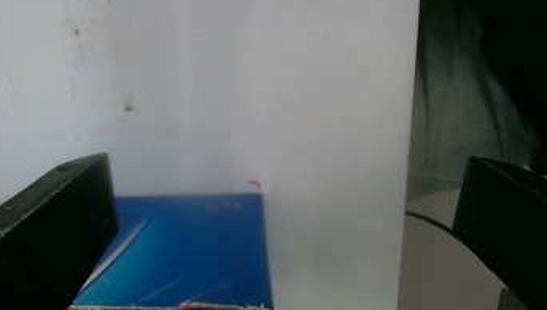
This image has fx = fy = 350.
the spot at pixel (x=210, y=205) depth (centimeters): 30.2
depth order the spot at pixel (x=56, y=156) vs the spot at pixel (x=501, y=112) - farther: spot at pixel (x=501, y=112)
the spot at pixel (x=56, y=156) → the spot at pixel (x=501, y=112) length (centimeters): 47.2
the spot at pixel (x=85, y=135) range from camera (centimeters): 30.6
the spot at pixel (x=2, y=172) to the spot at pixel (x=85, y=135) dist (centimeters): 9.1
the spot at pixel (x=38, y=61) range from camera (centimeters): 28.7
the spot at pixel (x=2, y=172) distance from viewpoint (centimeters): 30.9
